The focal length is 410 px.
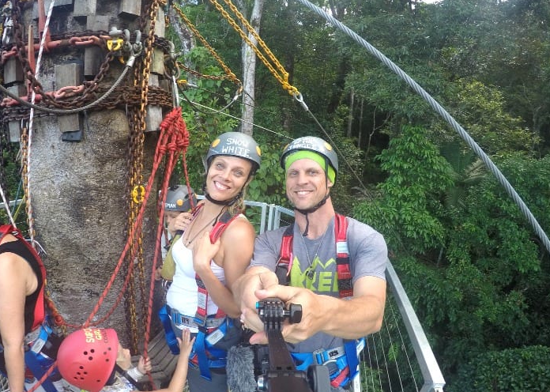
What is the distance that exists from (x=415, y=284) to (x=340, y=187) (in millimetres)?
3916

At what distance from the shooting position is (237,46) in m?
13.7

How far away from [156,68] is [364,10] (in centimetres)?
1031

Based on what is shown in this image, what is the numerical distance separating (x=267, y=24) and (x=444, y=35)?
22.9ft

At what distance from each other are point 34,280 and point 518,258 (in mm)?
9905

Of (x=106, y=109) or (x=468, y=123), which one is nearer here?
(x=106, y=109)

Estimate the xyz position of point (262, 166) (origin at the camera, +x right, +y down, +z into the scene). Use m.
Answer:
(-0.18, -0.42, 5.83)

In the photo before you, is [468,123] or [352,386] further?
[468,123]

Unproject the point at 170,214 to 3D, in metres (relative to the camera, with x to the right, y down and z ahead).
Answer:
(-0.81, 0.14, 3.11)

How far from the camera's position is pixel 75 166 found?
1.94m

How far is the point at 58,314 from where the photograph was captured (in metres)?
2.05

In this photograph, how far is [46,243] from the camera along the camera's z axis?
203 cm

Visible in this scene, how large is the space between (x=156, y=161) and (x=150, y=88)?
38cm

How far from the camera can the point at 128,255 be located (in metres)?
2.10

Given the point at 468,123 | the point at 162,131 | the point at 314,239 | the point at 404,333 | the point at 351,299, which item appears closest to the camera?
the point at 351,299

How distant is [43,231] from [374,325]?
5.42 ft

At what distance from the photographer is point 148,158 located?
2.20 m

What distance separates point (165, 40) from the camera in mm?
2204

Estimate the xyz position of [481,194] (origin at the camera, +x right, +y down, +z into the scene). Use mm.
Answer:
(4742, -26, 9491)

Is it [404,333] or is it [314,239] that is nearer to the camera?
[314,239]

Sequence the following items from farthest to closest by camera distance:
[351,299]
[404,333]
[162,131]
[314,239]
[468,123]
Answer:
[468,123] → [404,333] → [162,131] → [314,239] → [351,299]

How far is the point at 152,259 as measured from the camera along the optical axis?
7.60 feet

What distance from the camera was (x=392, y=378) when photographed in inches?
423
